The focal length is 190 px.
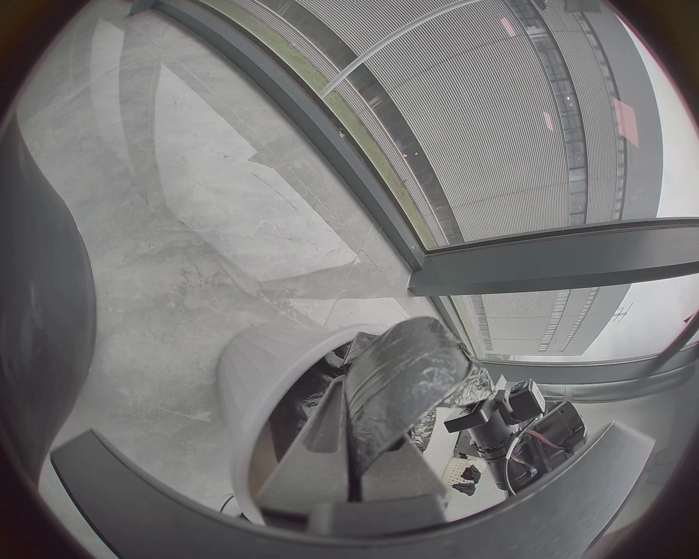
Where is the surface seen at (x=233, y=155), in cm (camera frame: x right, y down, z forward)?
(-19.3, -20.9, 24.8)

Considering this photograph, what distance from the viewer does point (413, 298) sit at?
0.64 m

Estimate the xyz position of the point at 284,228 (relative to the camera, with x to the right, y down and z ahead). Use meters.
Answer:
(-0.117, -0.093, 0.319)

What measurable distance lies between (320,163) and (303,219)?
0.15 meters

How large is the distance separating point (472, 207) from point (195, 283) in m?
0.66

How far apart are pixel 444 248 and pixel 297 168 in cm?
50.4

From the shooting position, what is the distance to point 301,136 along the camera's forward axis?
1.119ft

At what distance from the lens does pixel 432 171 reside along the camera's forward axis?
42.1 cm

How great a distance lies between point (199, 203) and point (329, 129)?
12.48 inches

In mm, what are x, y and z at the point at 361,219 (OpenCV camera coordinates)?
(29, -154, 461)

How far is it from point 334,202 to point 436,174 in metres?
0.28

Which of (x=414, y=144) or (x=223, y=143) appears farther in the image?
(x=414, y=144)

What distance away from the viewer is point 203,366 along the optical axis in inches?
9.13

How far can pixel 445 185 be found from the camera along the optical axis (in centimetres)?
43.8

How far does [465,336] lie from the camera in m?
1.01

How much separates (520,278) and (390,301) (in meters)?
0.36

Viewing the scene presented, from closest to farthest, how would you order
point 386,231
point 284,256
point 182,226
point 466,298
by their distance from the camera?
point 182,226, point 284,256, point 386,231, point 466,298

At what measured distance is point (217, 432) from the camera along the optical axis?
220mm

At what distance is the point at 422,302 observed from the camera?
67.8cm

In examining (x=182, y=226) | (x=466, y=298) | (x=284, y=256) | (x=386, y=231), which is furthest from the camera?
(x=466, y=298)

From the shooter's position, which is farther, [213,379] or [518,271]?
[518,271]

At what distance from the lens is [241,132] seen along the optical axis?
0.25m
